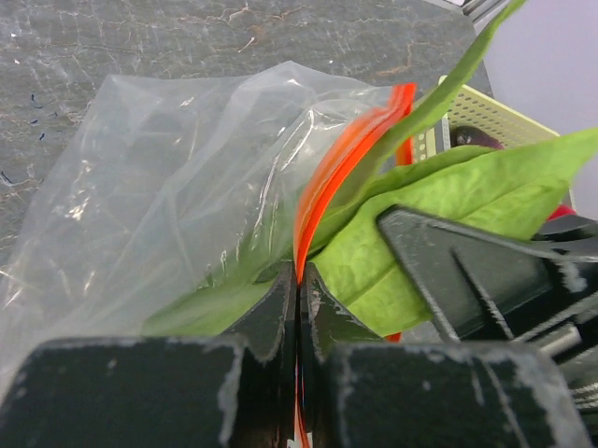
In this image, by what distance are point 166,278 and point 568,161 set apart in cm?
28.5

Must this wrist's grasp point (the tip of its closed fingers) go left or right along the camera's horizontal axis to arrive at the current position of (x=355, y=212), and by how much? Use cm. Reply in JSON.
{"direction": "right", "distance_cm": 2.6}

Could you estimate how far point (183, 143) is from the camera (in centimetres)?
34.9

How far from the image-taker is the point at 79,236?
0.963ft

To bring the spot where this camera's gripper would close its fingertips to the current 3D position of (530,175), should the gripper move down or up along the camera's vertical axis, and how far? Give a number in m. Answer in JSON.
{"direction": "up", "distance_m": 0.040}

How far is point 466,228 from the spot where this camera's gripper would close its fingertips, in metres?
0.073

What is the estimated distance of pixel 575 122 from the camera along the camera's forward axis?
601 mm

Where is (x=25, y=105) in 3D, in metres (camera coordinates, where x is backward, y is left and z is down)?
(-0.295, 0.229, -0.096)

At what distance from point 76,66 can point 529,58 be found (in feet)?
2.341

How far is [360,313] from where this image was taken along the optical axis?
0.550ft

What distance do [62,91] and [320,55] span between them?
299 mm

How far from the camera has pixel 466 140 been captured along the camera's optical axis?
0.535 meters

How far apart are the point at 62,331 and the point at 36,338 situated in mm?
16

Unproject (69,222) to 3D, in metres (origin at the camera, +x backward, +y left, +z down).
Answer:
(-0.293, 0.190, -0.001)

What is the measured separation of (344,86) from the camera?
18.64 inches

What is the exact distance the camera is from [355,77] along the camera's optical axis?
19.56 inches

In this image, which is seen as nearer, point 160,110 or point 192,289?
point 192,289

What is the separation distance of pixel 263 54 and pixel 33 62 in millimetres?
226

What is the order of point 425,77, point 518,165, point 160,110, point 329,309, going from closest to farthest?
point 329,309 < point 518,165 < point 160,110 < point 425,77

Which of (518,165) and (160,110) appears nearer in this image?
(518,165)

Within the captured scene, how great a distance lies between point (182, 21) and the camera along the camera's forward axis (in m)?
0.384

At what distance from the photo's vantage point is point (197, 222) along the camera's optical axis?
1.063 feet

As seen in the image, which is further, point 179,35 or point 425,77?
point 425,77

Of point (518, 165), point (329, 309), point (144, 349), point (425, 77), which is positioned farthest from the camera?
point (425, 77)

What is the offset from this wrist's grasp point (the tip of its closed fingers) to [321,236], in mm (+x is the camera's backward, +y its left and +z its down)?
(-22, -10, -13)

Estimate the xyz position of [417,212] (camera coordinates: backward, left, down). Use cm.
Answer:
(-15.7, -4.8, -0.5)
